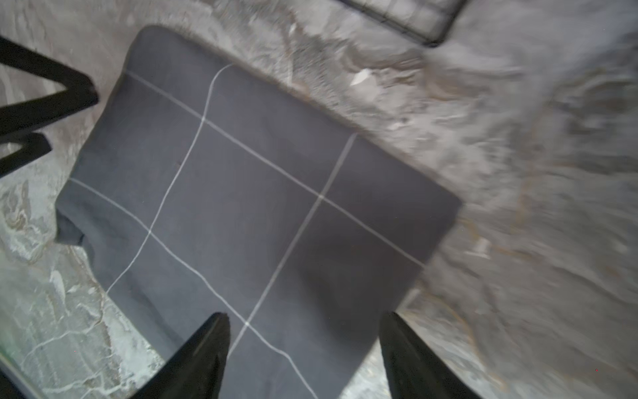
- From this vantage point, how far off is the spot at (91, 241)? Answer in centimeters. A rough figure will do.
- 19 centimeters
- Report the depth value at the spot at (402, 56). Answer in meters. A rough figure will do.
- 0.14 meters
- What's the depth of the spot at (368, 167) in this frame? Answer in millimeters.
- 144 millimeters
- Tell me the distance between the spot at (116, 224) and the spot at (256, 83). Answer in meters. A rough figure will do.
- 0.16 meters
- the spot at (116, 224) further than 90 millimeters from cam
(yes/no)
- yes
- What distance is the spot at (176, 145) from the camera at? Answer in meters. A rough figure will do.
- 0.17 meters
